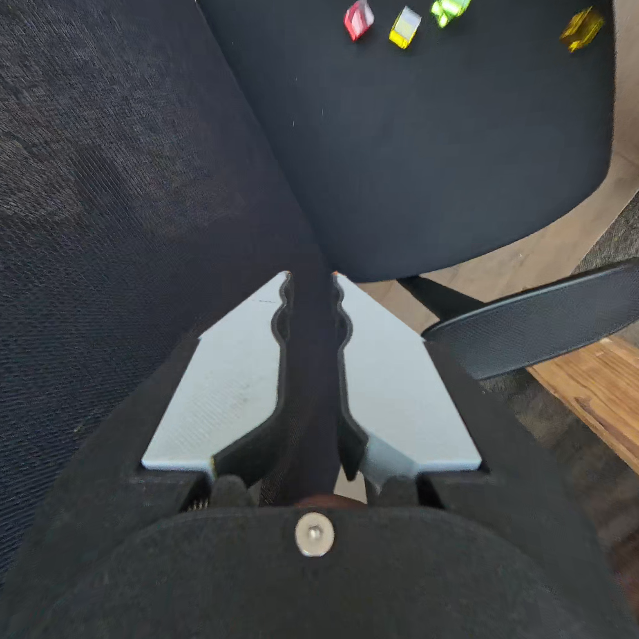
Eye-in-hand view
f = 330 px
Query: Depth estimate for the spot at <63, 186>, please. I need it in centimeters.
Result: 13 cm.
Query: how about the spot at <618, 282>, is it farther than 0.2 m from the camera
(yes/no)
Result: Yes.
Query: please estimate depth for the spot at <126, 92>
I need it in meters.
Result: 0.17 m.
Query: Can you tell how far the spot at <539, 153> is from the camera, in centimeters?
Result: 44 cm.
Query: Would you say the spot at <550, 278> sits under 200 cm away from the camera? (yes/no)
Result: Yes.
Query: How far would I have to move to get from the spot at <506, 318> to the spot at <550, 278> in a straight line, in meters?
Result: 0.90 m.
